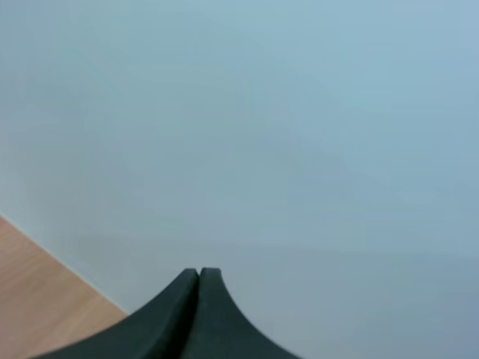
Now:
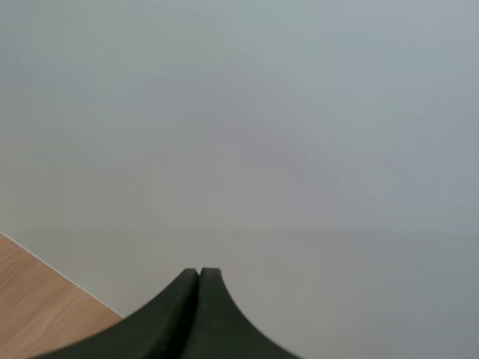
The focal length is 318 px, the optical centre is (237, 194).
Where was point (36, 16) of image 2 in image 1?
[70, 21]
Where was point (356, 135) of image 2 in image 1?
[410, 148]
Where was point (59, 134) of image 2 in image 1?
[89, 140]
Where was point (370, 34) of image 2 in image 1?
[434, 37]
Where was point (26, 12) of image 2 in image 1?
[60, 17]
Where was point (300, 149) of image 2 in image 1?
[346, 163]
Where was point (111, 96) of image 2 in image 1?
[143, 103]
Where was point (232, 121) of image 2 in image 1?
[272, 131]
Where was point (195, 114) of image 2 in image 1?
[231, 123]
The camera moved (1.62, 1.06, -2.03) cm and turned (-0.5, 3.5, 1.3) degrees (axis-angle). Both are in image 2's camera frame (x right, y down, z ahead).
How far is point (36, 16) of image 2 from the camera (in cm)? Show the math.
Same point in image 1: (70, 21)
Lens distortion: small
Corrected for the turn = (70, 21) rotated by (0.5, -3.5, -1.3) degrees = (39, 15)
Parallax in x = 39 - 36 = 3 px, too small to triangulate
Depth by eye ≈ 31.6 cm
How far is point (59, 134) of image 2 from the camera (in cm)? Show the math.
Same point in image 1: (89, 140)
Lens distortion: small
Corrected for the turn = (89, 140) rotated by (0.5, -3.5, -1.3) degrees = (63, 139)
Parallax in y = 139 - 134 = 5 px, too small to triangulate
Depth by eye ≈ 37.4 cm
